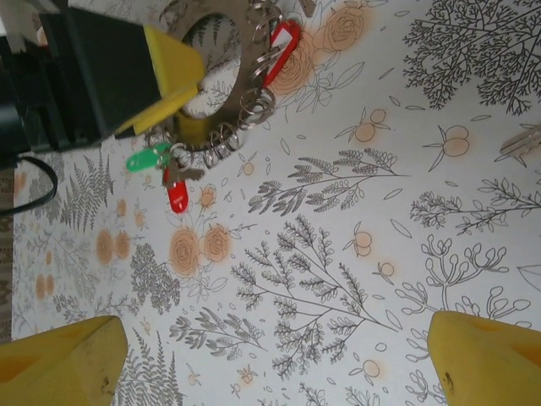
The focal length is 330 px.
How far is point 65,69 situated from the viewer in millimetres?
156

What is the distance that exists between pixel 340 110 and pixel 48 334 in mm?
175

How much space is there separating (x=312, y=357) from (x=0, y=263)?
28.15 inches

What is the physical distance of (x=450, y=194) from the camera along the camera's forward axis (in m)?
0.16

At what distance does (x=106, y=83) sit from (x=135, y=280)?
0.735ft

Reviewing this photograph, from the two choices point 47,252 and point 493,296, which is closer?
point 493,296

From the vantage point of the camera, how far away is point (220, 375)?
249mm

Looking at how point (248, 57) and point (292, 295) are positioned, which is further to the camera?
point (248, 57)

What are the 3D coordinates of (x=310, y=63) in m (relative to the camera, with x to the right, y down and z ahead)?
(0.024, -0.089, 0.212)

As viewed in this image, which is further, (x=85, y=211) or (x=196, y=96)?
(x=85, y=211)

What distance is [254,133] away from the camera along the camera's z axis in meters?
0.24

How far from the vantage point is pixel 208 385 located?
0.843 ft

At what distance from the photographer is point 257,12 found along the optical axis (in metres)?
0.24

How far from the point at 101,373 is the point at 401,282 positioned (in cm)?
14.1

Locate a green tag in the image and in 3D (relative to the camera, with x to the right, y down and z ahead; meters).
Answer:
[148, 158], at (-0.115, -0.041, 0.303)

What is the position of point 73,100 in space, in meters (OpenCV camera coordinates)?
(-0.098, -0.051, 0.161)

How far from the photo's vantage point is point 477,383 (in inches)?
2.88

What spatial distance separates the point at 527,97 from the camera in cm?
14.1
